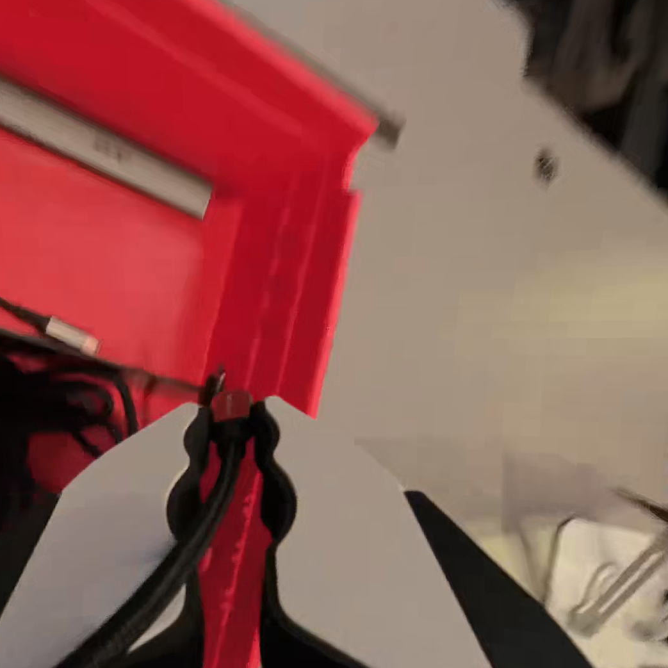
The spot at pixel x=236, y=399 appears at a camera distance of 5in.
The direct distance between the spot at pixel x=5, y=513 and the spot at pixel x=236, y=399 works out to 6in.
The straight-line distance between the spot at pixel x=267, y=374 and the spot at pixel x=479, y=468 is 13in.
